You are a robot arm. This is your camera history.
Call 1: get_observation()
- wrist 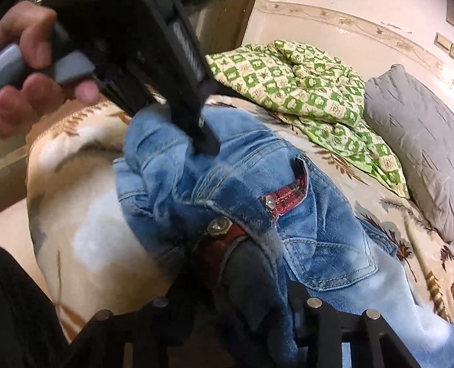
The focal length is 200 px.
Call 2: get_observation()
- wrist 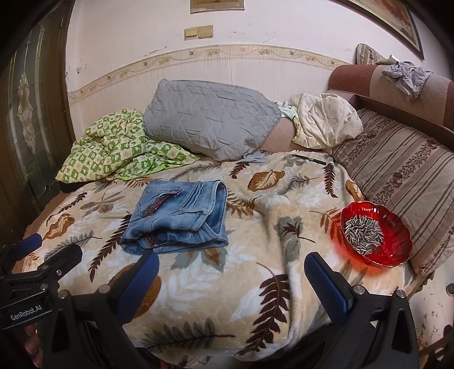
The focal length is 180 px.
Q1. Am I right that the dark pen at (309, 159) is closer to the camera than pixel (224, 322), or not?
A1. no

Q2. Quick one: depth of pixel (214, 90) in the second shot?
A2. Roughly 66.2 centimetres from the viewpoint.

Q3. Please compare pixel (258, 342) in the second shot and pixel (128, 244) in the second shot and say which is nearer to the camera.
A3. Going with pixel (258, 342) in the second shot.

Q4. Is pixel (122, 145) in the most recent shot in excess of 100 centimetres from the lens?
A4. no

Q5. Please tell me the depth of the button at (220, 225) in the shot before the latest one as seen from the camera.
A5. I'd estimate 9.2 centimetres.

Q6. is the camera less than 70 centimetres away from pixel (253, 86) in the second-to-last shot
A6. yes

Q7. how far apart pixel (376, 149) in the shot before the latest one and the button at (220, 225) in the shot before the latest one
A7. About 52.0 centimetres.

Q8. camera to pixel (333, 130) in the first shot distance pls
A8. Roughly 42.7 centimetres from the viewpoint.

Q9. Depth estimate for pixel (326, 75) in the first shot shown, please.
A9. Estimated at 49.0 centimetres.

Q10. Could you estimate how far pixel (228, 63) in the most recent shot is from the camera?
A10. It's about 78.8 centimetres away.

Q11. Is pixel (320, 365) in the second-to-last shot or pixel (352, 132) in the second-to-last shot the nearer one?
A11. That would be pixel (320, 365) in the second-to-last shot.

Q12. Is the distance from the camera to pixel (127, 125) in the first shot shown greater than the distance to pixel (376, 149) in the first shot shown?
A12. no

